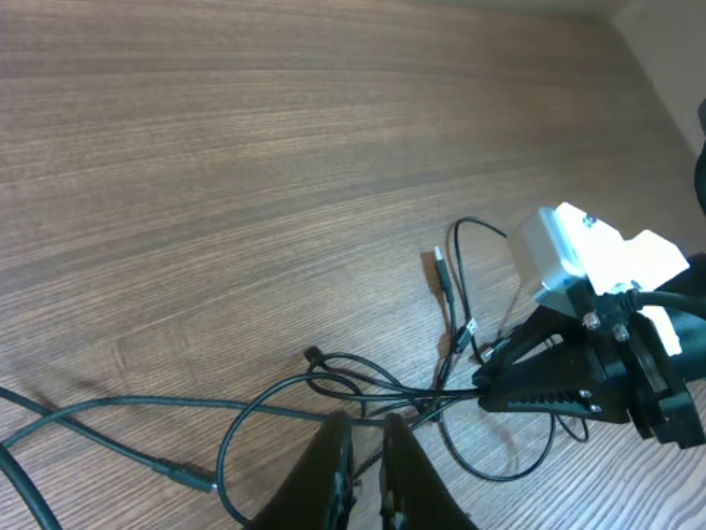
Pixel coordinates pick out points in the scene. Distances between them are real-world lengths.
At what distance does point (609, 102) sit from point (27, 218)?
77.1 centimetres

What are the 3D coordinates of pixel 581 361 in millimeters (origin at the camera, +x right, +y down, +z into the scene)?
(115, 48, 234)

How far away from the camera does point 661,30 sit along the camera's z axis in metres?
0.827

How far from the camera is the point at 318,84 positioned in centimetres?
43.8

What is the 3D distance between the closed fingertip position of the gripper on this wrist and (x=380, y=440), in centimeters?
25.6

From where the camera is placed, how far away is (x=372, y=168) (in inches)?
16.94

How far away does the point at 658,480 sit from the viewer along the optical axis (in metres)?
0.452

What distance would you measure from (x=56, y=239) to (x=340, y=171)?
0.216m

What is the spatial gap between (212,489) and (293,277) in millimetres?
147

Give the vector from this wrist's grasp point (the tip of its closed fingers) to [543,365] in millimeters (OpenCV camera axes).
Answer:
(99, 20, 155)

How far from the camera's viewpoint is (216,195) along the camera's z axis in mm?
348

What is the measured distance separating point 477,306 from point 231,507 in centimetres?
25.7

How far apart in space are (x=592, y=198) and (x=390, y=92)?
300 millimetres

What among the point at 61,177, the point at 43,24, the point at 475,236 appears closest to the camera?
the point at 61,177

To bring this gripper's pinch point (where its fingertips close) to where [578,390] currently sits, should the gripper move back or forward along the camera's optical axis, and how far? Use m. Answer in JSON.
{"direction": "forward", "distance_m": 0.144}

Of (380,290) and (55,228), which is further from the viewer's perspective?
(380,290)

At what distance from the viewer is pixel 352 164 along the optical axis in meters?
0.420

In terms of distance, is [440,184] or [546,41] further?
[546,41]

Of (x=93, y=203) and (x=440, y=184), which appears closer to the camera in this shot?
(x=93, y=203)

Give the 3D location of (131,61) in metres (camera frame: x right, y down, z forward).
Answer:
(-0.163, -0.150, 0.356)

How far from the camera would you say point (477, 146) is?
0.518 meters

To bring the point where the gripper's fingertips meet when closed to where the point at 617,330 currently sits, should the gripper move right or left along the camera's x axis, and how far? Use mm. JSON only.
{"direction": "right", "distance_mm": 120}

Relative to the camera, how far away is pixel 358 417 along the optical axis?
1.093 feet

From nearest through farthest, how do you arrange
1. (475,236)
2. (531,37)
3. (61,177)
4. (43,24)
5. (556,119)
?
(61,177) → (43,24) → (475,236) → (556,119) → (531,37)

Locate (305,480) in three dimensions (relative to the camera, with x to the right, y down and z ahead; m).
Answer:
(-0.007, 0.030, 0.065)

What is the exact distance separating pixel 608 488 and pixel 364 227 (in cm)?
32.1

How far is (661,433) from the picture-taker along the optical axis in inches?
8.99
